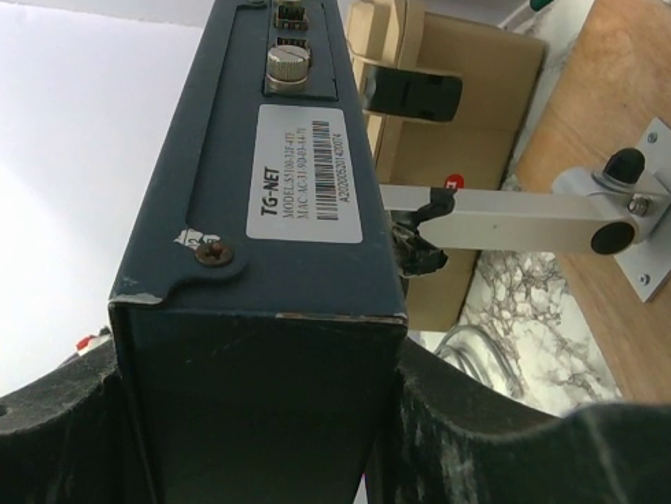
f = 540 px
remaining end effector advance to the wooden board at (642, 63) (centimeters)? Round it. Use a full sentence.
Moving straight along its axis, the tool tip reaches the level of the wooden board at (642, 63) after 29cm.

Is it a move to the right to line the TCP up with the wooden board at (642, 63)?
Yes.

